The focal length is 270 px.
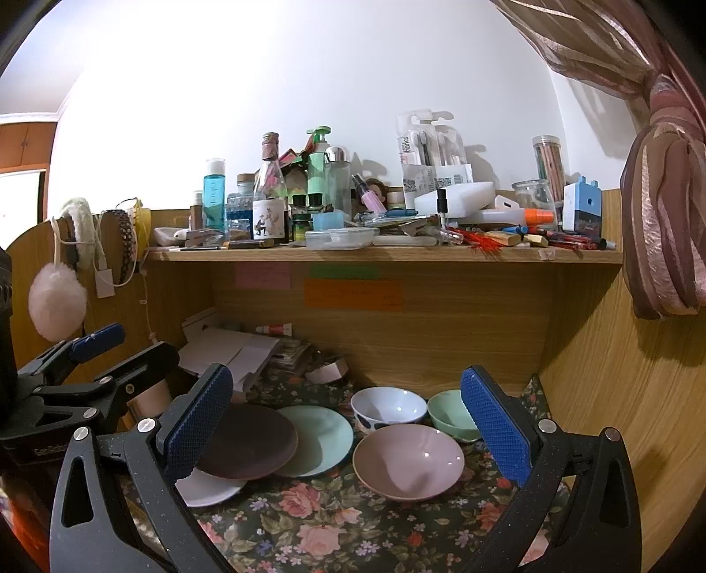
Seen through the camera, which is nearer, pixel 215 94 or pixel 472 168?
pixel 472 168

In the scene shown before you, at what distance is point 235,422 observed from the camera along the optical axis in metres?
0.463

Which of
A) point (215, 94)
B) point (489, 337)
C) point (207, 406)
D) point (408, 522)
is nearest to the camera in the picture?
point (207, 406)

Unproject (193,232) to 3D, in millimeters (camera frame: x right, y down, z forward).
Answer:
(-251, -97, 393)

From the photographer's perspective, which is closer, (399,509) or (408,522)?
(408,522)

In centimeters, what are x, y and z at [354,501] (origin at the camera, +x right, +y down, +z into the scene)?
(1.1, 29.6, 29.9)

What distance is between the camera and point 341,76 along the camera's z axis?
453 mm

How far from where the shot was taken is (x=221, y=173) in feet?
1.475

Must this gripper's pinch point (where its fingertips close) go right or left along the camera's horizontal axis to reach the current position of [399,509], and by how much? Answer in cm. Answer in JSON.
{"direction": "right", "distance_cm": 7.1}

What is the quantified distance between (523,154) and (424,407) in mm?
528

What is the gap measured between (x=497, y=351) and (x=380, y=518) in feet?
1.286

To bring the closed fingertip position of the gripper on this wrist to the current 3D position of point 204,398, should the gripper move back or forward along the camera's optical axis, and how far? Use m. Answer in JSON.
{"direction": "back", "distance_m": 0.048}

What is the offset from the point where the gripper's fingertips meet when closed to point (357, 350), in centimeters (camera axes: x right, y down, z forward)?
(2.4, 8.9, 44.5)

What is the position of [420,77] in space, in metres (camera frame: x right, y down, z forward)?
(0.152, -0.436, 0.413)

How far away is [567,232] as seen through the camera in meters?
0.293

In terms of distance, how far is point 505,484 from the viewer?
285 millimetres

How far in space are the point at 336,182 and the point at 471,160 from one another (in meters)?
0.269

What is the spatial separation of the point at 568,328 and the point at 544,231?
225 mm

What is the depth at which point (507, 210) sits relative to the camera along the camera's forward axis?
29.2cm

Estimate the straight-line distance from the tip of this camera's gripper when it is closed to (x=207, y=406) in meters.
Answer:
0.070

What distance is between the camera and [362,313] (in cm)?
55.2

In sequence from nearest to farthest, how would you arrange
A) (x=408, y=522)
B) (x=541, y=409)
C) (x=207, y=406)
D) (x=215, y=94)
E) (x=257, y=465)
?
(x=207, y=406), (x=408, y=522), (x=257, y=465), (x=541, y=409), (x=215, y=94)

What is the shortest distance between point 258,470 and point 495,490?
1.167 ft

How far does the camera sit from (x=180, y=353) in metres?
0.495

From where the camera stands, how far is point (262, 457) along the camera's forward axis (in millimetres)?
364

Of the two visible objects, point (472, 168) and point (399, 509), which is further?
point (472, 168)

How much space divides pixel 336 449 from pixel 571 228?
0.506 metres
